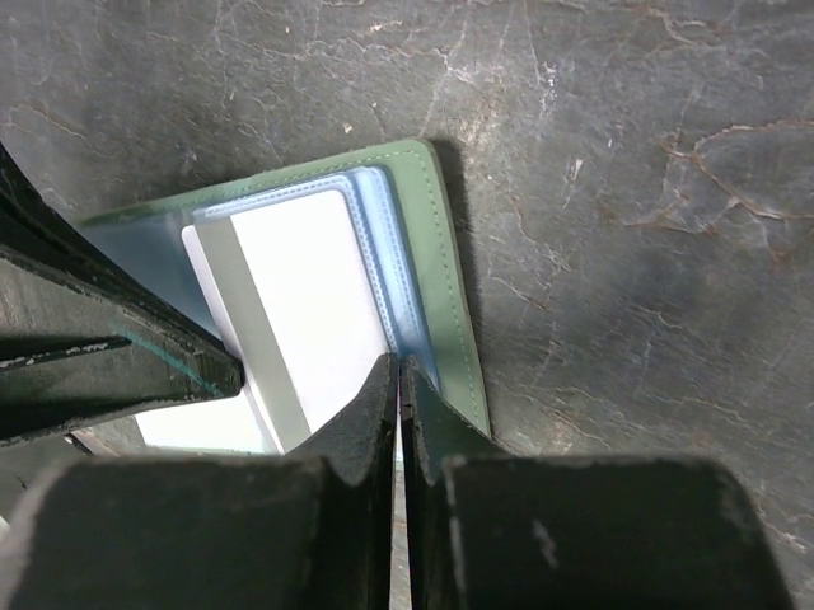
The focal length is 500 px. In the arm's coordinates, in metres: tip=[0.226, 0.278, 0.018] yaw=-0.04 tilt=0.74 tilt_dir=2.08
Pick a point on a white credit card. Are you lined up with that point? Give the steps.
White credit card: at (298, 300)
Going straight down, the gripper lands at: (411, 354)
Error right in the picture ~ -0.031 m
Error up in the picture ~ 0.018 m
Picture right, in the arm's axes = (cos(yaw), sin(yaw)) = (cos(-0.04), sin(-0.04)) = (0.999, -0.040)
Picture up, in the arm's axes = (-sin(yaw), cos(yaw)) = (0.040, 0.999)
Move = error right * picture right + error up * picture up = -0.031 * (0.999, -0.040) + 0.018 * (0.040, 0.999) = (-0.030, 0.019) m
Target = tip + move = (0.226, 0.278) + (-0.030, 0.019) = (0.196, 0.297) m
Length of the move = sqrt((-0.030)**2 + 0.019**2) = 0.036 m
Lined up (within 0.02 m)? 0.036 >= 0.02, so no
